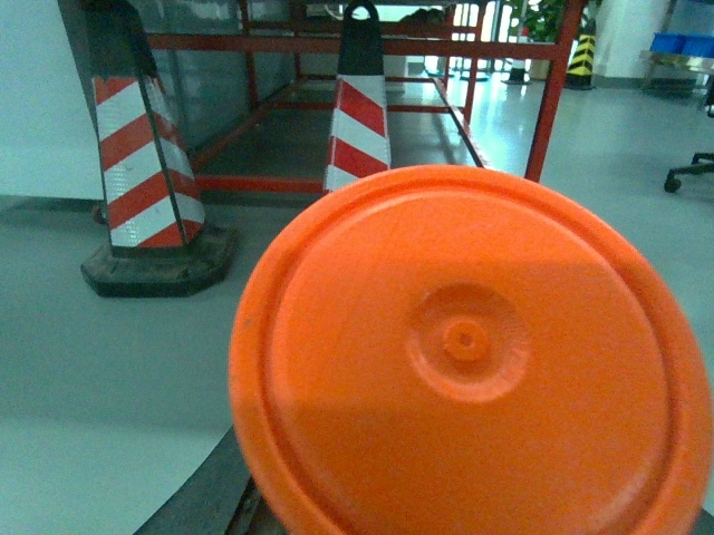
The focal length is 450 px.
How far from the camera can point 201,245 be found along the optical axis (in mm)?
1233

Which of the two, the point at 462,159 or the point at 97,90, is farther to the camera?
the point at 462,159

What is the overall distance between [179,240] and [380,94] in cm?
61.8

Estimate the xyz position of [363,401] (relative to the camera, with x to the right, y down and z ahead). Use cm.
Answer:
(0.0, 2.0, 7.4)

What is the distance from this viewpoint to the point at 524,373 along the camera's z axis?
2.88 inches

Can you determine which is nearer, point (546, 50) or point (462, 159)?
point (546, 50)

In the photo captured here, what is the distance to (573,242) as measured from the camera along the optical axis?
0.233ft

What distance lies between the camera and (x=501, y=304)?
0.243ft

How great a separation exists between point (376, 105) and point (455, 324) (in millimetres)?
1059

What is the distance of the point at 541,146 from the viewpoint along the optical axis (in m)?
1.36

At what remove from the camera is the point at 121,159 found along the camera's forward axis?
105.2 cm

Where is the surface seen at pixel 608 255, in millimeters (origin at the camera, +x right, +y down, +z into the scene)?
(38, -4, 70)

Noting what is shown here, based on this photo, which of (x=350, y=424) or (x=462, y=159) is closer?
(x=350, y=424)

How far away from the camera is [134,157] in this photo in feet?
3.45

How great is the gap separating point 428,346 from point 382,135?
106.7 centimetres

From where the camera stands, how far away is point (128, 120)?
3.334 feet

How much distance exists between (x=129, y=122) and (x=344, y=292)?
1.14 m

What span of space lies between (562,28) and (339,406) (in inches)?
55.05

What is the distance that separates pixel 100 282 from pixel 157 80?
508mm

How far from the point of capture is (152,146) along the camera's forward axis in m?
1.04

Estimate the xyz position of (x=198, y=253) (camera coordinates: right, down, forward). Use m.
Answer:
(-0.445, -0.066, 1.198)

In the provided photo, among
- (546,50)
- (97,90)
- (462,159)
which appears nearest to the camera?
(97,90)

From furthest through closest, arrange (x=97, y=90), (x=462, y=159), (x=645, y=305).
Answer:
1. (x=462, y=159)
2. (x=97, y=90)
3. (x=645, y=305)
